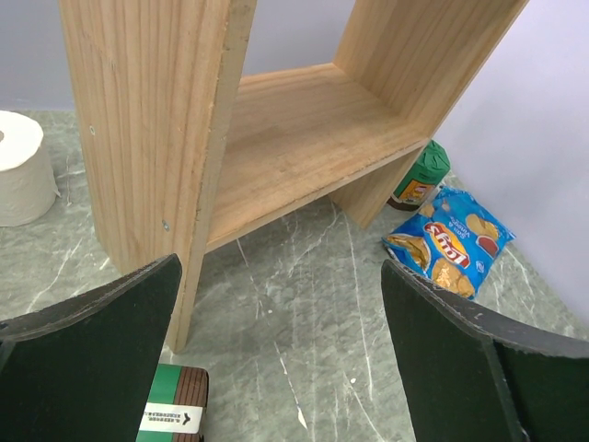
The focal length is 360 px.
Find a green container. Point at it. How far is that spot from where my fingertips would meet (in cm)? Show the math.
Where the fingertips would meet: pixel (279, 266), depth: about 14.9 cm
Green container: pixel (430, 168), depth: about 65.4 cm
Forward = object depth - fingertip depth = 65.4 - 14.9 = 50.5 cm
Right of the fingertips: about 25.5 cm
Down from the fingertips: about -11.8 cm
Total distance = sqrt(forward^2 + right^2 + down^2) = sqrt(50.5^2 + 25.5^2 + (-11.8)^2) = 57.8 cm
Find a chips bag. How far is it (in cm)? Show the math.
Location: (453, 239)
Opposite edges: (415, 215), (490, 265)
Size in pixels = sqrt((490 - 415)^2 + (265 - 215)^2) = 90 px
Physical size: about 17.0 cm
Depth = focal length * physical size / size in pixels = 360 * 17.0 / 90 = 68.0 cm
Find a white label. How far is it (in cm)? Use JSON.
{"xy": [164, 418], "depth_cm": 28.8}
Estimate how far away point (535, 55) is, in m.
0.748
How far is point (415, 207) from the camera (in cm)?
73.8
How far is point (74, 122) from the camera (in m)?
0.617
